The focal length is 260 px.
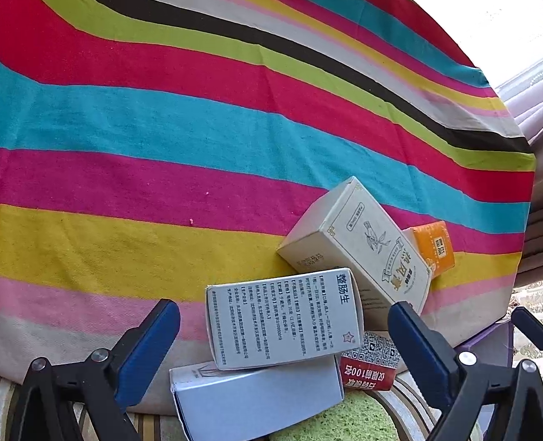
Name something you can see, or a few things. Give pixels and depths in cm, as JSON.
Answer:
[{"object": "red QR-code box", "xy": [371, 361], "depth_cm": 13.7}, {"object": "bird drawing", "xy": [372, 238], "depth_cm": 14.0}, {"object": "striped cloth", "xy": [162, 128], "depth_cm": 16.2}, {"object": "round green sponge", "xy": [337, 440], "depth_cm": 10.0}, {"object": "plain pale box", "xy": [258, 407], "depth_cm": 9.4}]

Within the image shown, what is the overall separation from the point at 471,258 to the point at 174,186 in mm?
396

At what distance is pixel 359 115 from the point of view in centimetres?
26.7

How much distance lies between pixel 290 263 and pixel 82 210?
13.7 cm

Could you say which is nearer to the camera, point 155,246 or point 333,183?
point 155,246

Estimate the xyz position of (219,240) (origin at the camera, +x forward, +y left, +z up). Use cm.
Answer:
(15.6, 3.2, -1.2)

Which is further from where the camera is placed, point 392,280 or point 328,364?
point 392,280

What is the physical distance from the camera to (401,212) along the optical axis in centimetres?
24.1

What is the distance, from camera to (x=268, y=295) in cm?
10.8

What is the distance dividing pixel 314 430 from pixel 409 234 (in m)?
0.175

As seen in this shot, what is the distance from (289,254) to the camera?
0.159m

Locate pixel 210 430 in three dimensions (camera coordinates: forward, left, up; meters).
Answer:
(0.082, 0.028, -0.091)

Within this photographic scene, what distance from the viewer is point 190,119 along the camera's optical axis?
174mm

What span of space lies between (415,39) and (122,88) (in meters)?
0.568

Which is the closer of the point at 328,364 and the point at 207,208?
the point at 328,364

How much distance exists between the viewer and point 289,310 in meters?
0.106

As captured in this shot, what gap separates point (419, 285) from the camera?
14.7 cm

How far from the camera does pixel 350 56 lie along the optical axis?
1.062 feet
